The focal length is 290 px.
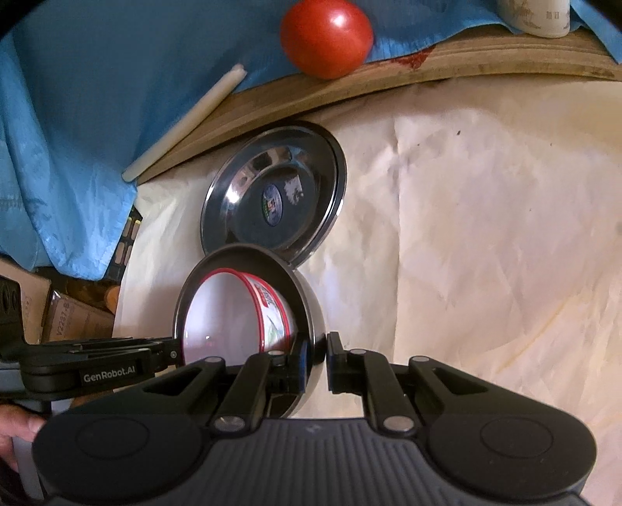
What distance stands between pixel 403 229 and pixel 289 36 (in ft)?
0.532

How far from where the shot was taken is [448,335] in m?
0.165

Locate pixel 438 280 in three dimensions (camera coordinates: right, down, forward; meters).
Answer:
(0.081, 0.010, 0.177)

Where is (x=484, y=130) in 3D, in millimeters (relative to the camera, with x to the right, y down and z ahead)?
(134, -106, 179)

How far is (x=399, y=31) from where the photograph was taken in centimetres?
16.1

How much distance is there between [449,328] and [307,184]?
0.168m

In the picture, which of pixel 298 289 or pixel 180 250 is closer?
pixel 298 289

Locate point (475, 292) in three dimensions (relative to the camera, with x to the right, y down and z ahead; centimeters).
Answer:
(10.2, 1.7, 16.2)

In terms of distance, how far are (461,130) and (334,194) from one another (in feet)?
0.388

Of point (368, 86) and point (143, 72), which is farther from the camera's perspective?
point (143, 72)

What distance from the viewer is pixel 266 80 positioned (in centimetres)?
23.0

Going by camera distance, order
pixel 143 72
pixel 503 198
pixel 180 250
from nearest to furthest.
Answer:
pixel 503 198, pixel 143 72, pixel 180 250

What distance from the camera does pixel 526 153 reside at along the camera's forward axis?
15.9 cm

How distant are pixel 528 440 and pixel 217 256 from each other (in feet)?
0.569

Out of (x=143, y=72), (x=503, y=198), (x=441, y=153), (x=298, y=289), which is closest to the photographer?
(x=298, y=289)

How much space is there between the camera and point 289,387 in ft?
0.302

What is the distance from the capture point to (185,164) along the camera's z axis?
13.70 inches

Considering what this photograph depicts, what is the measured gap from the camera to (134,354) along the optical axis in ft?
0.463

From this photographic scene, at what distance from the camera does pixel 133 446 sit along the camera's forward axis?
0.040 metres

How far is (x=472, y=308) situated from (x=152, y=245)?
40.1 cm

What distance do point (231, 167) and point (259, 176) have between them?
1.29 inches

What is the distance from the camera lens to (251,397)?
65mm

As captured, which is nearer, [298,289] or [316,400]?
[298,289]
